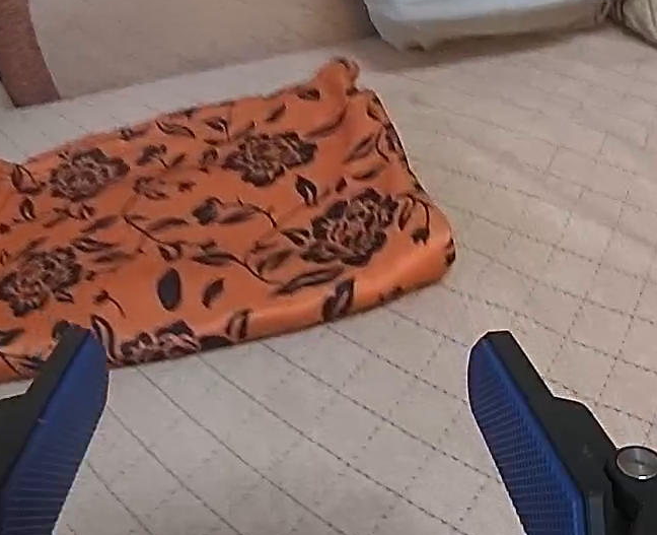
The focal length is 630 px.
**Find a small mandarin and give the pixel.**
I can't find the small mandarin in this picture.

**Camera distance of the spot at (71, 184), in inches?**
20.7 inches

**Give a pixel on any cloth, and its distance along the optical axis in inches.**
(148, 235), 18.0 inches

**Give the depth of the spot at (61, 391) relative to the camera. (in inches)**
3.8 inches

